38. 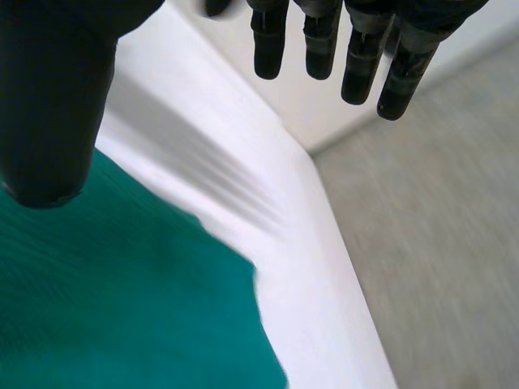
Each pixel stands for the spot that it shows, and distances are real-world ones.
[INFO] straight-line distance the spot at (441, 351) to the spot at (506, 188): 31.7cm.
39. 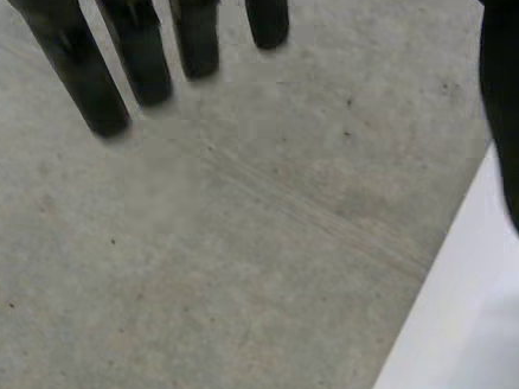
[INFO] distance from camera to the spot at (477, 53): 56.1cm.
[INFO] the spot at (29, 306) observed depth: 49.0cm.
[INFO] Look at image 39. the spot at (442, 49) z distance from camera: 56.2cm.
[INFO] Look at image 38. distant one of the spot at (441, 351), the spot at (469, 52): The spot at (469, 52).
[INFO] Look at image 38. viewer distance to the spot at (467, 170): 63.6cm.
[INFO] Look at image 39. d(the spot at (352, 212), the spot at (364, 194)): 2.5cm.
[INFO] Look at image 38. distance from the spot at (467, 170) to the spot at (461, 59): 27.5cm.
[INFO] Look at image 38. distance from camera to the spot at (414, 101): 78.4cm.
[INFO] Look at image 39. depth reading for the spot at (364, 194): 52.0cm.
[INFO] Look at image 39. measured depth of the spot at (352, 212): 51.6cm.
